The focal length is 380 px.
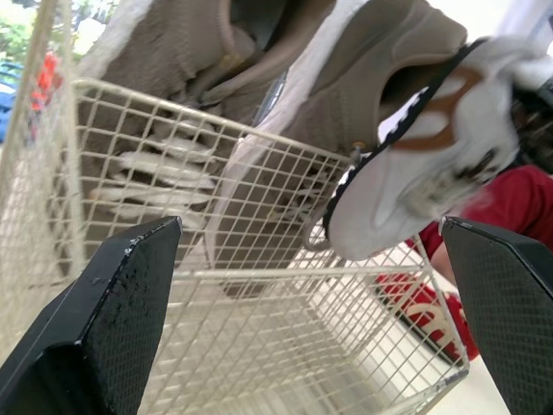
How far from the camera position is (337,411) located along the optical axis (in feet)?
0.996

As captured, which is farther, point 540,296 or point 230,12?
point 230,12

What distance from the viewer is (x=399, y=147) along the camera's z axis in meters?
0.209

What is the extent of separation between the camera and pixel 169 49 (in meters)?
0.151

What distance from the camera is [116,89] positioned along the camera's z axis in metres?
0.148

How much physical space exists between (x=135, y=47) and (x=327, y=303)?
30.1 cm

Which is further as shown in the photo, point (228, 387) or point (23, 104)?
point (228, 387)

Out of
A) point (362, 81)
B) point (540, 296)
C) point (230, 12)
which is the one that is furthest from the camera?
point (362, 81)

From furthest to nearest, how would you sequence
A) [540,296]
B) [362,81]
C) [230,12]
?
[362,81] > [230,12] > [540,296]

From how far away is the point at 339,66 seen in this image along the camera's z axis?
0.228 metres

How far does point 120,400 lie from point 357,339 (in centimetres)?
35.0

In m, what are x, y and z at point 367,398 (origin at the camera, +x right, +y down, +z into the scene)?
(0.079, 0.165, 0.331)

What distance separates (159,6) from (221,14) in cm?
2.4

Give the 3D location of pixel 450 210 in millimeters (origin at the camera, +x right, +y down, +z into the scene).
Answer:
(102, 2, 222)

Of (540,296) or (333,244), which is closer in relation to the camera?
(540,296)

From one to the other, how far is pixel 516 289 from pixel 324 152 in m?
0.171

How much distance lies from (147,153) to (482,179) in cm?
17.6

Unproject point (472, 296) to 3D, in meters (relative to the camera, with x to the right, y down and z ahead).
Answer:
(0.046, 0.021, 0.089)

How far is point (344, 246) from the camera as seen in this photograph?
0.767 feet

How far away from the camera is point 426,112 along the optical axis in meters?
0.200

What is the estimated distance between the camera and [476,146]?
0.196 metres

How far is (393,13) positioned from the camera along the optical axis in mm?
222

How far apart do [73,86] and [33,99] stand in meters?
0.059
